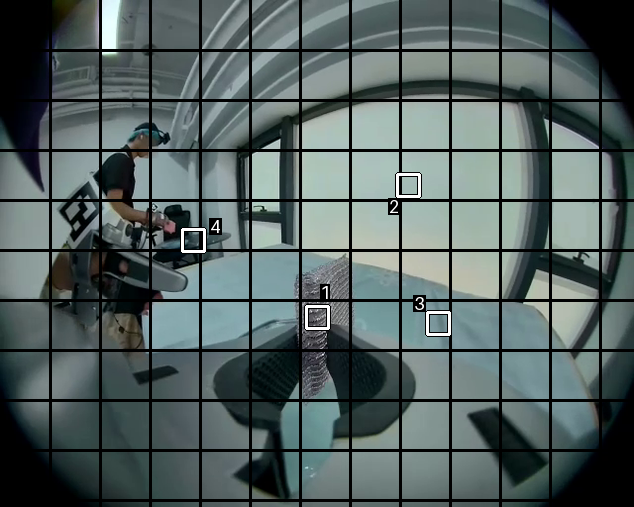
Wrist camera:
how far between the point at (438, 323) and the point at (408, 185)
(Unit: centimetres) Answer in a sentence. The estimated distance from the point at (408, 185) to the point at (438, 323) is 73.8 cm.
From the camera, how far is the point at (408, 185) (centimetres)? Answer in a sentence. The point at (408, 185) lies at roughly 72.4 cm from the camera.
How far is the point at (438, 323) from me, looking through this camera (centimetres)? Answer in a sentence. The z-distance from the camera to the point at (438, 323) is 28.2 cm.
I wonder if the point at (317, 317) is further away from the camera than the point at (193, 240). no
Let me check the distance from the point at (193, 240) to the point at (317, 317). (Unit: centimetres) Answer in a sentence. Measured in 3D, the distance from the point at (193, 240) to the point at (317, 317) is 171.1 cm.
